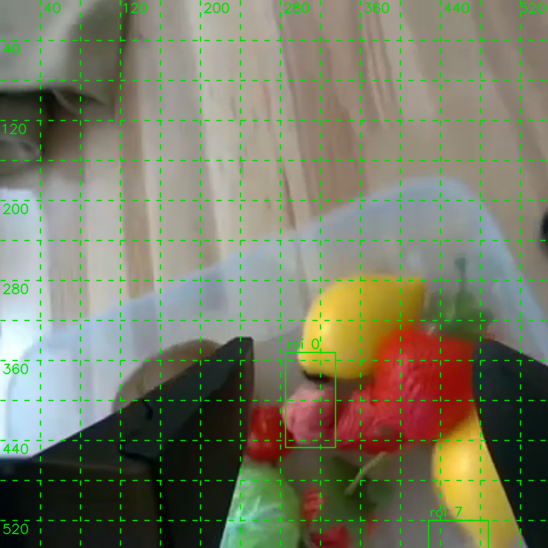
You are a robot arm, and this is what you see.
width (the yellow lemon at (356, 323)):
0.03 m.
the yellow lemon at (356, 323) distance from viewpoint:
0.20 m.
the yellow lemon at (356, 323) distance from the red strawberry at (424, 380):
0.04 m.
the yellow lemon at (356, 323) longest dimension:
0.05 m.
